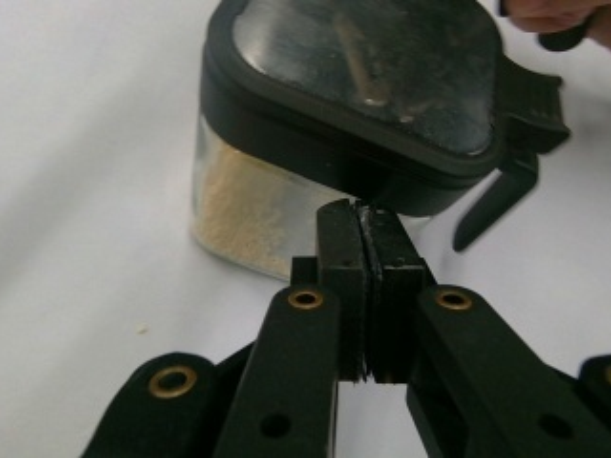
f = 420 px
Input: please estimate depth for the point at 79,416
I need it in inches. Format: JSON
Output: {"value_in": 4.9}
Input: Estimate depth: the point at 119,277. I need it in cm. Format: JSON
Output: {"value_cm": 14.6}
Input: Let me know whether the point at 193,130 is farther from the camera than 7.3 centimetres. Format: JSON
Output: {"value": true}
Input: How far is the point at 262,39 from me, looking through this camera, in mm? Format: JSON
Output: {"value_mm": 86}
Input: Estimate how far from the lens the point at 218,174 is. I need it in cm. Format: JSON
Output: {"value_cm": 12.0}
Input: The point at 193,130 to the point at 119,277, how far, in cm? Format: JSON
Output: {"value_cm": 7.2}
